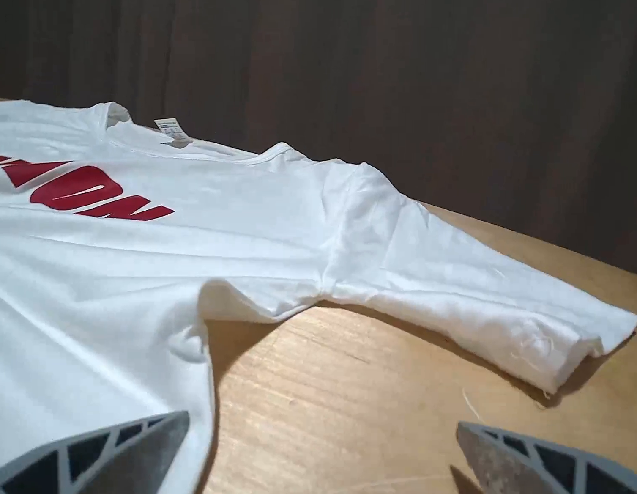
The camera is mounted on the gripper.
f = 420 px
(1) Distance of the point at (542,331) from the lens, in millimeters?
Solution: 158mm
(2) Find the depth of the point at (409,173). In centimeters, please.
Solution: 99.1cm
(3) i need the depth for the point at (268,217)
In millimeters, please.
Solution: 274mm
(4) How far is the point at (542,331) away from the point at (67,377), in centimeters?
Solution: 17.6cm
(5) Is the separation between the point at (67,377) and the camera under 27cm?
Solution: yes
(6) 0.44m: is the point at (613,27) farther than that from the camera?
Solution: yes
